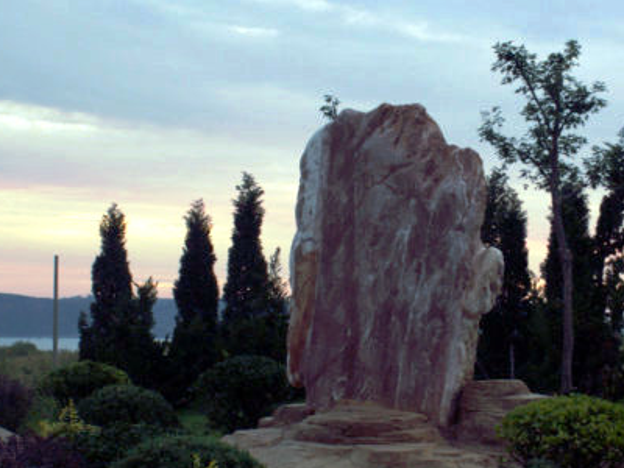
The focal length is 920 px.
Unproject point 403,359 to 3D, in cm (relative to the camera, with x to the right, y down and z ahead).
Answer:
(112, 154, 1111)

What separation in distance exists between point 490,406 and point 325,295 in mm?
2526

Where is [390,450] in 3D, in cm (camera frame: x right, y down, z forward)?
(86, 236, 988)

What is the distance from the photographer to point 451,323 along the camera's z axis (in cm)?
1104

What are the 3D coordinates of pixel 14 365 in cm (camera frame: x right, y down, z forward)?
(-678, 304, 2151)

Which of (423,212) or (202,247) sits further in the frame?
(202,247)

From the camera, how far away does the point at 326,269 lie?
38.5 ft

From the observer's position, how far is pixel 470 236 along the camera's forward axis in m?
11.3

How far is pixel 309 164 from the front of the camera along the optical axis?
12.1 meters

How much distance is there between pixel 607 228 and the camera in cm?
1873

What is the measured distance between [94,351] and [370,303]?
1215 centimetres

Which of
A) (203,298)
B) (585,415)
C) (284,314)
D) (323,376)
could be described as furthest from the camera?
(203,298)

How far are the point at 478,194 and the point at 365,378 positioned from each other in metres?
2.72

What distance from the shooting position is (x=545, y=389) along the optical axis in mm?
17033

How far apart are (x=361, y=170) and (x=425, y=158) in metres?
0.84

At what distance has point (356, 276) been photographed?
37.8 feet

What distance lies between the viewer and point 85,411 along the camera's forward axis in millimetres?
12200

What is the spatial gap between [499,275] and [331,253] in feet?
7.11

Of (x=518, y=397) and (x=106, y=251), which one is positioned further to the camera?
(x=106, y=251)

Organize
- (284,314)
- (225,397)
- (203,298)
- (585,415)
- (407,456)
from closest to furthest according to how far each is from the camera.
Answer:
1. (585,415)
2. (407,456)
3. (225,397)
4. (284,314)
5. (203,298)

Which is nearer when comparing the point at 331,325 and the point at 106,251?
the point at 331,325

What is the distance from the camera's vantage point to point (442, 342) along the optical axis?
434 inches

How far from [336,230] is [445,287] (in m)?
1.65
